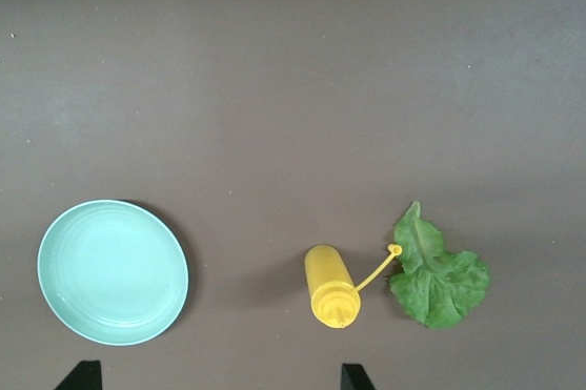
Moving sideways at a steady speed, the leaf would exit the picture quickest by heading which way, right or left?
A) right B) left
A)
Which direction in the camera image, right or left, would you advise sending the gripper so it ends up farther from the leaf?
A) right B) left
B)
